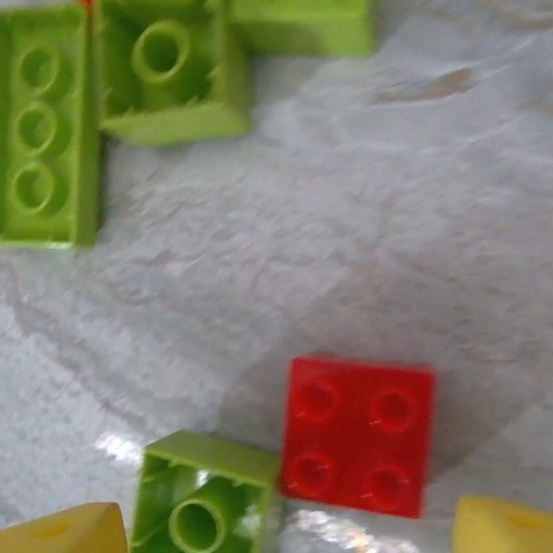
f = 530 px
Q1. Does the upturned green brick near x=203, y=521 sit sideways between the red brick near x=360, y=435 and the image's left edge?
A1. Yes

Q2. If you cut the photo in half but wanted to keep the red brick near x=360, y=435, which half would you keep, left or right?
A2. Right

